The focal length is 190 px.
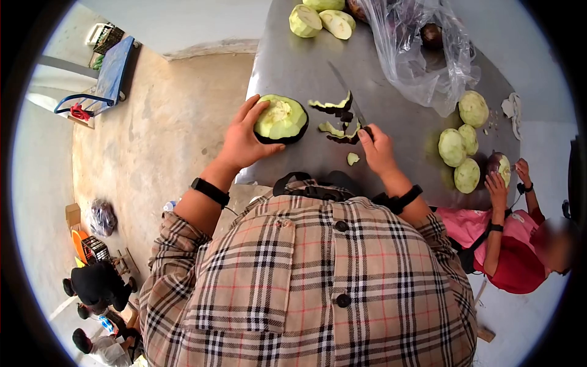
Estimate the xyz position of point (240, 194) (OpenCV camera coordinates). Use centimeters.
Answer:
(-39.8, 8.4, 127.6)

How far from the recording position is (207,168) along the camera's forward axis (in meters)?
0.303

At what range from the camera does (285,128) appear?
334 millimetres

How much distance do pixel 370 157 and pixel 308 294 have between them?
28.6cm

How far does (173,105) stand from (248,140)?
1345 millimetres

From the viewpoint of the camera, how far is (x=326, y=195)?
285 millimetres

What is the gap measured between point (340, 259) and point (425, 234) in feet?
0.774

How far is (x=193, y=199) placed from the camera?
0.273m

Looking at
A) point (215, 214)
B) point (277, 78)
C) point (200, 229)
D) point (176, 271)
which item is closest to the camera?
point (176, 271)

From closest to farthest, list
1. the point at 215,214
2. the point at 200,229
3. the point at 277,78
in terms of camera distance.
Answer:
the point at 200,229, the point at 215,214, the point at 277,78

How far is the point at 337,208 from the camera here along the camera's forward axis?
206 mm

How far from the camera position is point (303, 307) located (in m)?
0.129

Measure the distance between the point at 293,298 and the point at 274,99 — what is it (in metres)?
0.338

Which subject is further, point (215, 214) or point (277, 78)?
point (277, 78)

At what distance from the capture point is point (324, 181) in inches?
17.26

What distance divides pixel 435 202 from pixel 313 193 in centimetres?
51.4

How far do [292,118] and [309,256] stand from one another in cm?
25.7

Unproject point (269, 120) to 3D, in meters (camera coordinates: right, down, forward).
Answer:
(-0.051, -0.115, 0.328)

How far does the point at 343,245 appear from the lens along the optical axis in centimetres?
16.3

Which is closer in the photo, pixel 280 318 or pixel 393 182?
pixel 280 318

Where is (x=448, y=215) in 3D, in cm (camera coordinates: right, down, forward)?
(81.8, 17.4, 75.5)

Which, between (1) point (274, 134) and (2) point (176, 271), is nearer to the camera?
(2) point (176, 271)

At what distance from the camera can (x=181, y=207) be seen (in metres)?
0.270
